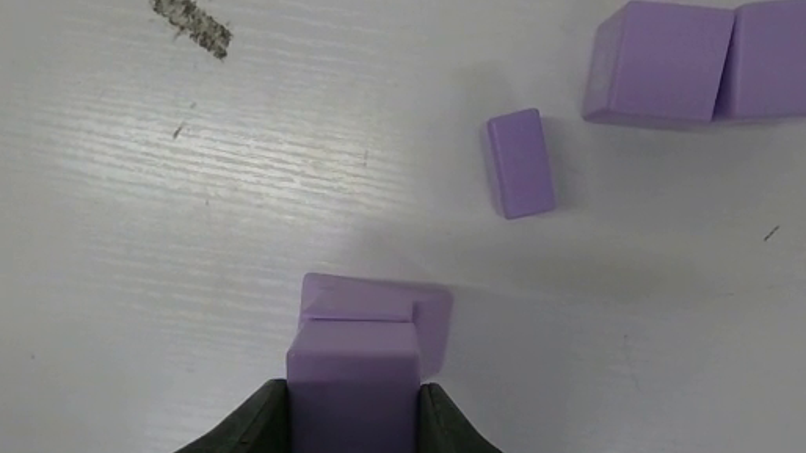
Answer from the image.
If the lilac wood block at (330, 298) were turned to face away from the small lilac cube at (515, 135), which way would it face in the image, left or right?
left
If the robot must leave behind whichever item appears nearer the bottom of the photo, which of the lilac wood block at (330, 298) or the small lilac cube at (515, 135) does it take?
the small lilac cube
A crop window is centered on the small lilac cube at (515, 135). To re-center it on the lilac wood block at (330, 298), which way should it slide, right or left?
left
